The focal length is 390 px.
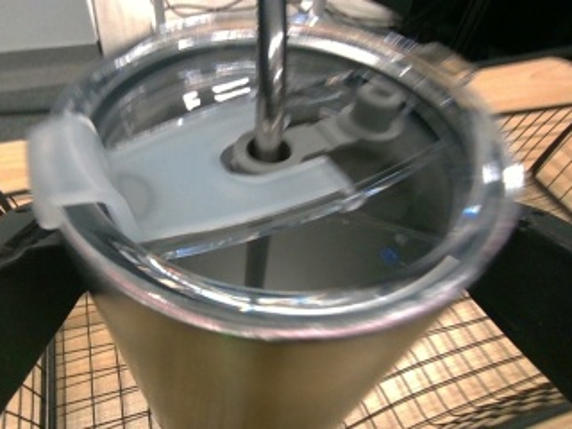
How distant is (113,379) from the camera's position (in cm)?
19.0

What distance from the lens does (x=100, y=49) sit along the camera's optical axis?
1.491 m

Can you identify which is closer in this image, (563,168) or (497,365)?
(497,365)

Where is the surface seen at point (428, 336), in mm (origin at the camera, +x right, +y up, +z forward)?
(81, -70, 231)

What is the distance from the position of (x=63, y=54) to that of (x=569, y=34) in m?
1.716

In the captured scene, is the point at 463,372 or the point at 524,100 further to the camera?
the point at 524,100

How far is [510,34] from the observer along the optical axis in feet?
4.298

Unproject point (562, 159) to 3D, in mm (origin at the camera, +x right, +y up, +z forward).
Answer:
(234, 47, 353)

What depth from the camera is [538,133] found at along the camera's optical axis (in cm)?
37.1

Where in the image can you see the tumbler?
(263, 295)

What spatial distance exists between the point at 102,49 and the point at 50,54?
200 millimetres

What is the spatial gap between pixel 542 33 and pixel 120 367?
4.890 ft

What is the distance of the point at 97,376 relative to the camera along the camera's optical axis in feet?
0.626

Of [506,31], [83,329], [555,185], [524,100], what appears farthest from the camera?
[506,31]

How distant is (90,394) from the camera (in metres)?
0.185

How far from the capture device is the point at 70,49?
4.799ft

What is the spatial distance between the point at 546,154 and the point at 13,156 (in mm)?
416

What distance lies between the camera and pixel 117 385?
18.9 cm
